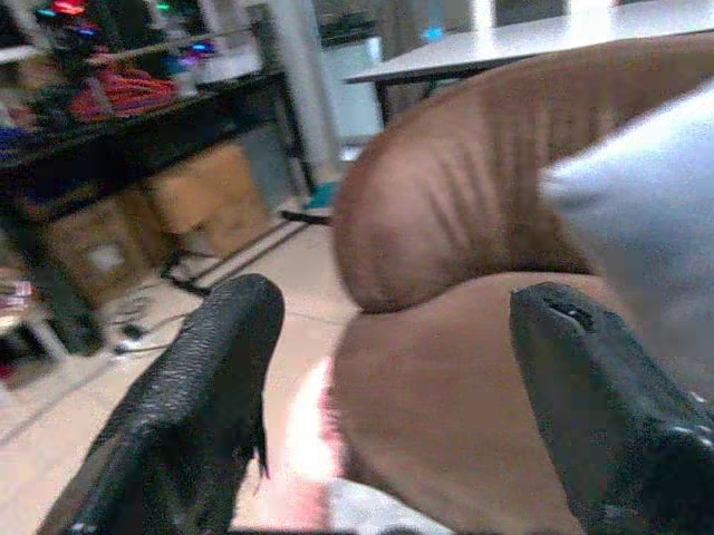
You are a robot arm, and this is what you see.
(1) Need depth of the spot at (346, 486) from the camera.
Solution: Roughly 0.576 m
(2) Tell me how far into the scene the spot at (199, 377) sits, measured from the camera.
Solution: Roughly 0.064 m
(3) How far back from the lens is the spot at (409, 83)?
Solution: Roughly 1.084 m
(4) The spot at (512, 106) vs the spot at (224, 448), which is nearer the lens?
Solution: The spot at (224, 448)
